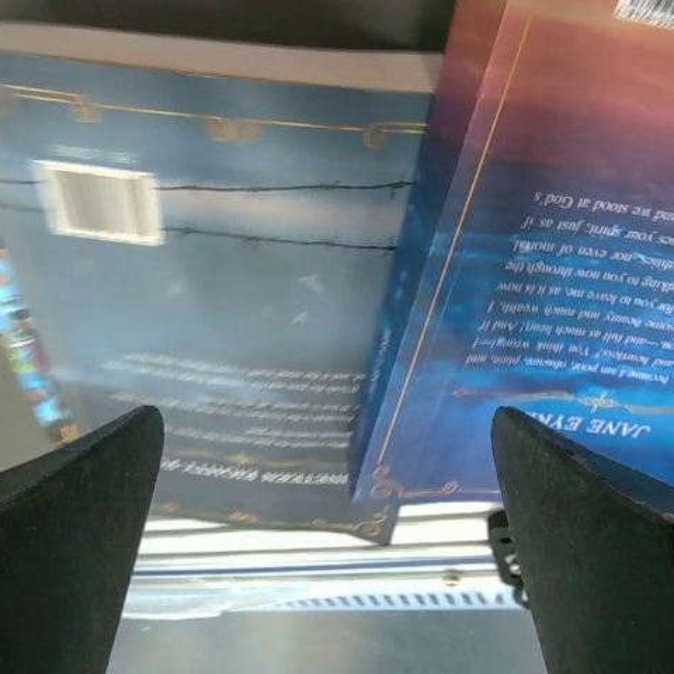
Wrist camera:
Q: Hand placement for shoving the Jane Eyre book at (593, 253) toward the gripper: right or left side of it, from the camera's view?
A: Right
Q: If a tape measure were stretched from the grey-blue book at (214, 267) to the Jane Eyre book at (593, 253), which way would it unroll in the image, left or right?
A: Right
